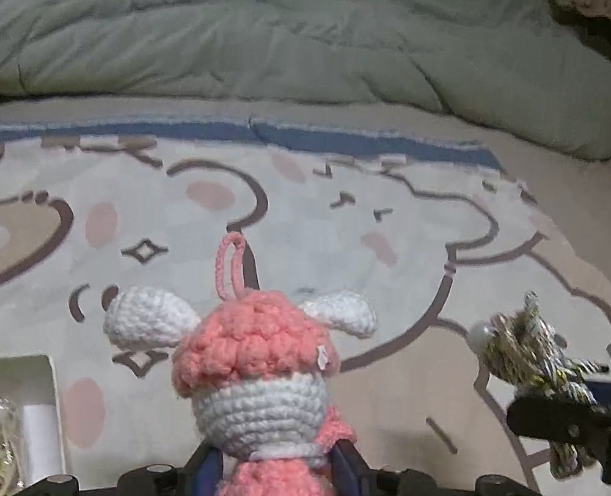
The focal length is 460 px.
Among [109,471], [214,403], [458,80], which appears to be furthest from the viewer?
[458,80]

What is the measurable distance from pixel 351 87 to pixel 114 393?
0.608 metres

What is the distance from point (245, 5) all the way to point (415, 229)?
48.5 centimetres

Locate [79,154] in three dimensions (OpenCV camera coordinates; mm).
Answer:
(-216, -100, 403)

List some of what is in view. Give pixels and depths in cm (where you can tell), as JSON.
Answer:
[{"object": "blanket", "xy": [279, 215], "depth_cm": 42.9}, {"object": "grey quilt", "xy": [218, 20], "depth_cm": 61.3}, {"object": "bed", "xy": [603, 240], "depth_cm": 67.2}, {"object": "crochet doll", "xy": [258, 380], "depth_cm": 12.8}, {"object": "shallow white box", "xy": [50, 405]}]

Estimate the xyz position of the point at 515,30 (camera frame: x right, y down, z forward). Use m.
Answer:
(0.534, -0.585, 0.996)

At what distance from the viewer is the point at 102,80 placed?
0.546 meters

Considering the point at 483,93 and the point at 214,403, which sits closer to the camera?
the point at 214,403

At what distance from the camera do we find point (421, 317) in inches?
15.39

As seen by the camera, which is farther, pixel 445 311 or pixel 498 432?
pixel 445 311

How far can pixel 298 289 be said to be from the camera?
0.369 metres

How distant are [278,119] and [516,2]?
898 mm

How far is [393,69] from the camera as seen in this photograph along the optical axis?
73.3 cm

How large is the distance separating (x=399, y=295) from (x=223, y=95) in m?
0.400

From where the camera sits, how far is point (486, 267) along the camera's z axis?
1.549ft

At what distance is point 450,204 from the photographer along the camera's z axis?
21.30 inches

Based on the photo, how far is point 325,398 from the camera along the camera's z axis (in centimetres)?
13.5

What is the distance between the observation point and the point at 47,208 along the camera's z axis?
0.354 meters
